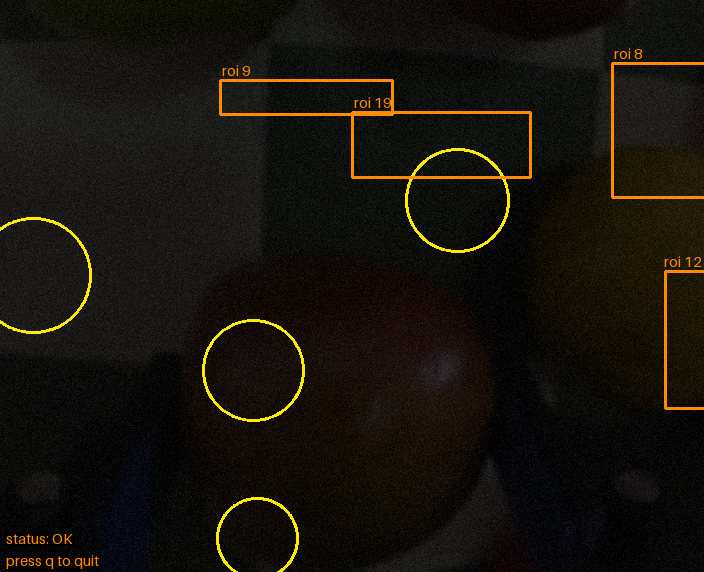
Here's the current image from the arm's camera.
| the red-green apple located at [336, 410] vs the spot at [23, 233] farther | the spot at [23, 233] |
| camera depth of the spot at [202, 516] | 5.6 in |
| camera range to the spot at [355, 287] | 3.9 in |
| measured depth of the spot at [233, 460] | 3.5 in |
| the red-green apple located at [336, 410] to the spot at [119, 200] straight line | 2.4 in |
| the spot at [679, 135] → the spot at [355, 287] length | 3.4 in |
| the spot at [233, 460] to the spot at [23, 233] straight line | 2.6 in |
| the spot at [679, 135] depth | 5.0 in |
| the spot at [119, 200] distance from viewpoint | 4.5 in |
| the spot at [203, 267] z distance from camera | 4.8 in |
